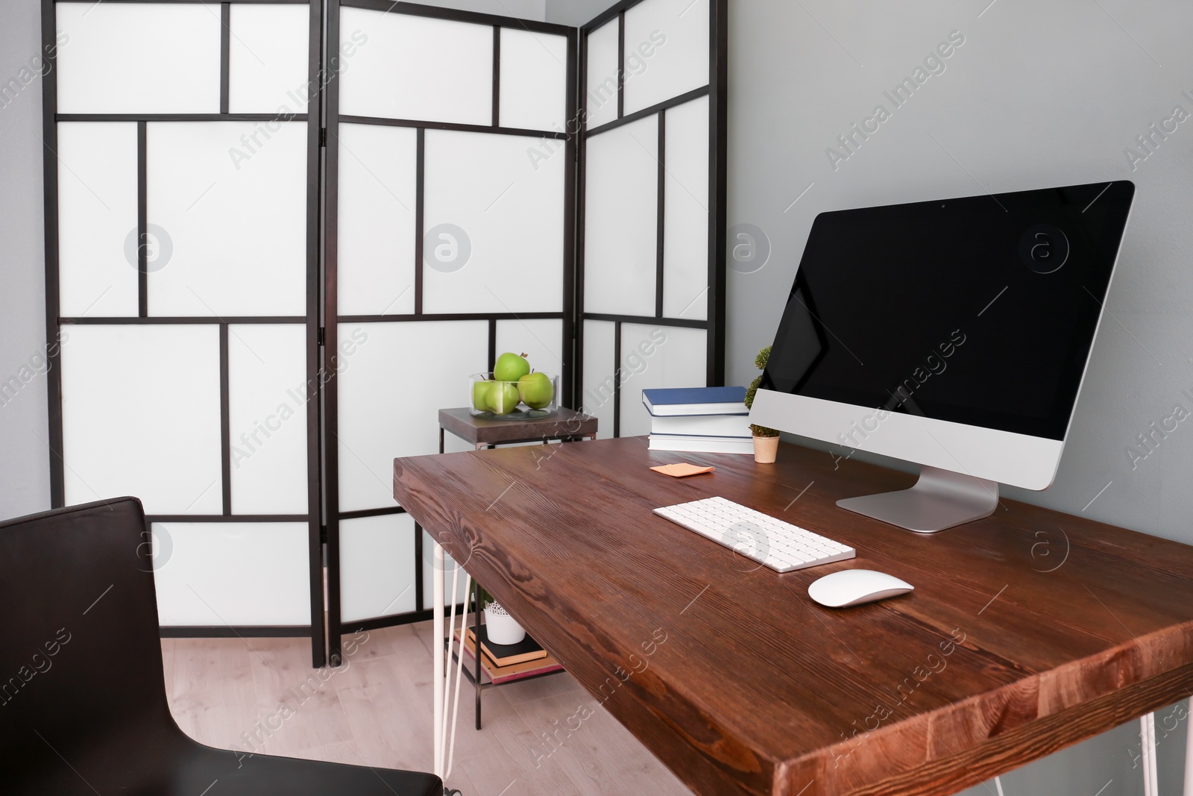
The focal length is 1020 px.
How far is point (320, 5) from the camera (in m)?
2.29
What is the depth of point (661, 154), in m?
2.13
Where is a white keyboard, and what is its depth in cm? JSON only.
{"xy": [755, 533], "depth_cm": 119.2}
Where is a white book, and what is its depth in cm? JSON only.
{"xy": [702, 444], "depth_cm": 167.9}
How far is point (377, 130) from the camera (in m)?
2.37
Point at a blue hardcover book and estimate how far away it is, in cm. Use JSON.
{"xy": [695, 401], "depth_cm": 167.2}
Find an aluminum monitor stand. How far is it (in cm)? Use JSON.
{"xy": [930, 501], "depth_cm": 130.9}
